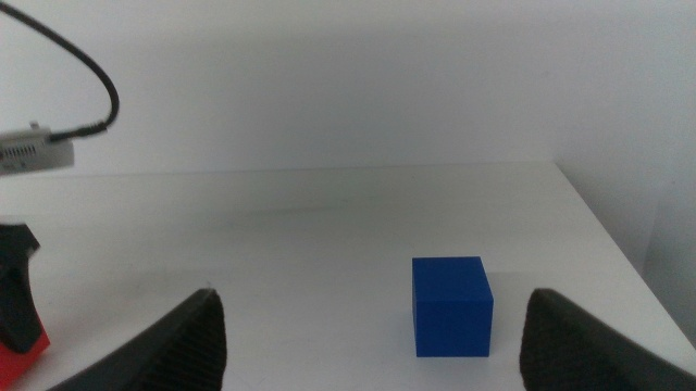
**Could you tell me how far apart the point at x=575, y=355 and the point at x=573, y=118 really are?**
0.588 m

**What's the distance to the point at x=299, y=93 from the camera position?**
0.619 m

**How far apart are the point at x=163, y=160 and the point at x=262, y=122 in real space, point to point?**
0.149 m

